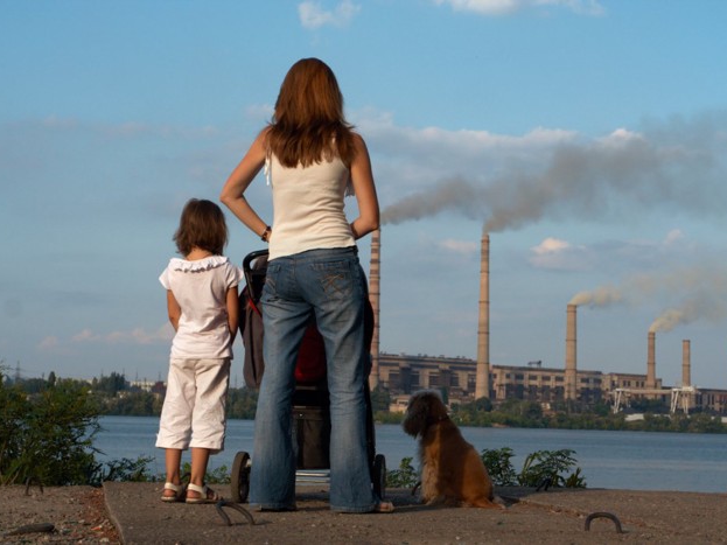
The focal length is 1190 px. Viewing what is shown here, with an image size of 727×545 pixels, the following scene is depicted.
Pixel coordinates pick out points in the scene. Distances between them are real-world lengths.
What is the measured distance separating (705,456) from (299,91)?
68767mm

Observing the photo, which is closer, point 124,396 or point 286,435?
point 286,435

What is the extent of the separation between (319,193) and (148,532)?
1784mm

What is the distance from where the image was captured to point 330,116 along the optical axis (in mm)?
5624

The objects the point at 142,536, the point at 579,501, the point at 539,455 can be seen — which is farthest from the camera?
the point at 539,455

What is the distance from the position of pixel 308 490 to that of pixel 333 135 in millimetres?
2573

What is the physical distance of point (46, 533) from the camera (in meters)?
4.99

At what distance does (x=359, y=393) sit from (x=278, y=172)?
1.12 meters

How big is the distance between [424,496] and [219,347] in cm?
137

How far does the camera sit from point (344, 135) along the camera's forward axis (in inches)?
219

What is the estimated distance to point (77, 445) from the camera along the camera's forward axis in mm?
8064

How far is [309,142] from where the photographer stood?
5566 millimetres

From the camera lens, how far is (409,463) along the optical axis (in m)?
10.4

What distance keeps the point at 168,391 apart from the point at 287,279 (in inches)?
47.7

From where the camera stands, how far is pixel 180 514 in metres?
5.44

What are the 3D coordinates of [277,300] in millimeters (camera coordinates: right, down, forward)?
(-413, 134, 5678)

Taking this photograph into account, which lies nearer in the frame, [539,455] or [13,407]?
[13,407]

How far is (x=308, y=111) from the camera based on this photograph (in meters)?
5.63

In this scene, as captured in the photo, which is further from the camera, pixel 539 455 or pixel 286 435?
pixel 539 455

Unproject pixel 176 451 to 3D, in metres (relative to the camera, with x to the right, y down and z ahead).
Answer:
(-1.00, 0.96, 6.36)

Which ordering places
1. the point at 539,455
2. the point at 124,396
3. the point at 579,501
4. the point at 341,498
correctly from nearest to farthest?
the point at 341,498 → the point at 579,501 → the point at 539,455 → the point at 124,396

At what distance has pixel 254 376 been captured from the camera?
604 cm

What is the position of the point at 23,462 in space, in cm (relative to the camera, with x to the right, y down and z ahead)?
(-223, 125, 778)
